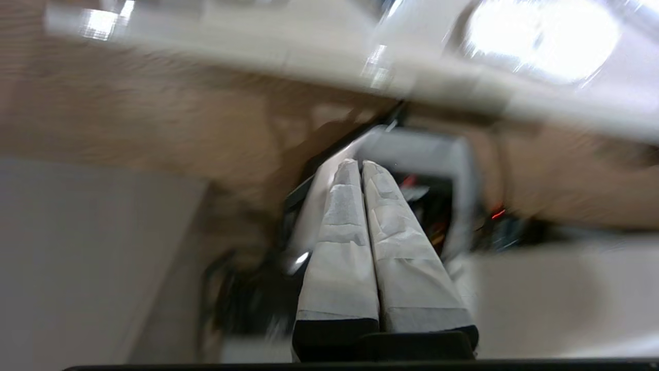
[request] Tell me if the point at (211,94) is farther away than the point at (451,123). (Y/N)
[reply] N.
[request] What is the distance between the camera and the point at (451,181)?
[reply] About 85.4 cm.
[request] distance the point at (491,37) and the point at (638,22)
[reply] About 29.0 cm.
